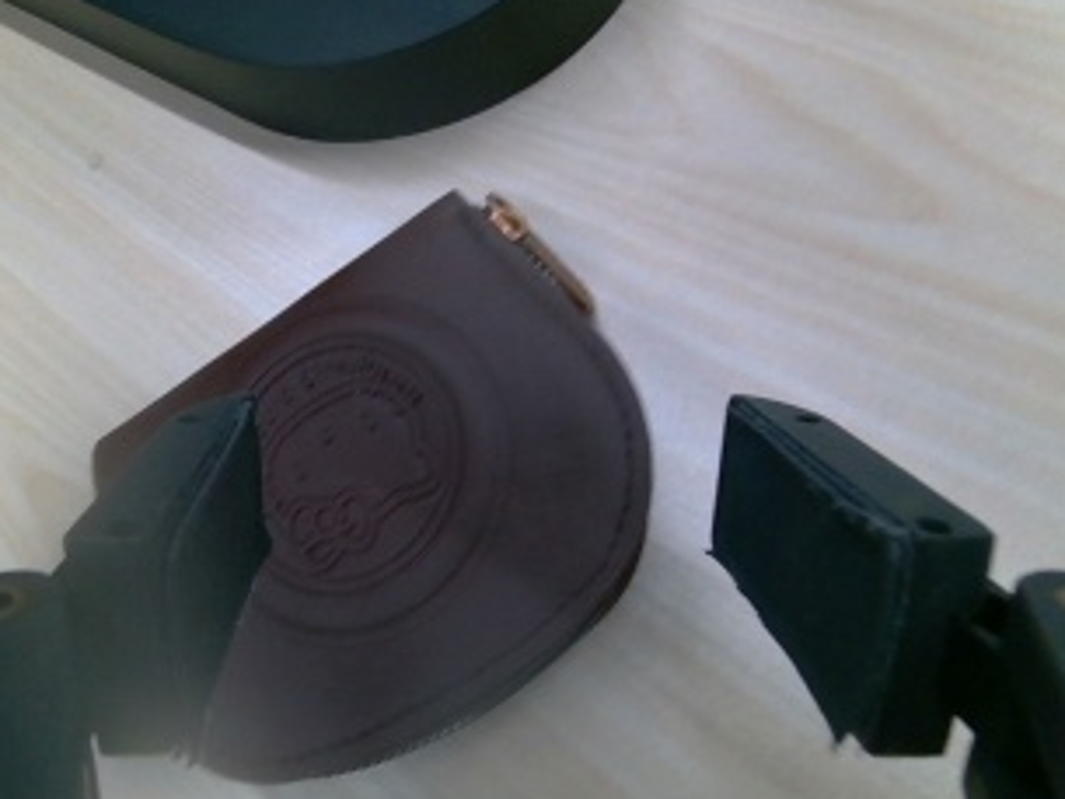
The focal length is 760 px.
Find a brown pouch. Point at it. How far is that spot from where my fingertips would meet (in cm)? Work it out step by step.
Where the fingertips would meet: at (484, 441), depth ≈ 11.2 cm
Brown pouch: at (434, 378), depth ≈ 13.9 cm
Ahead = object depth − fingertip depth = 13.9 − 11.2 = 2.7 cm
Right of the fingertips ≈ -0.7 cm
Down from the fingertips ≈ -1.0 cm
Distance = √(ahead² + right² + down²) = √(2.7² + (-0.7)² + (-1.0)²) = 3.0 cm
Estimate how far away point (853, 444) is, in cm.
8.4
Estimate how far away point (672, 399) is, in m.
0.157
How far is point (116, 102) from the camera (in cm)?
23.6
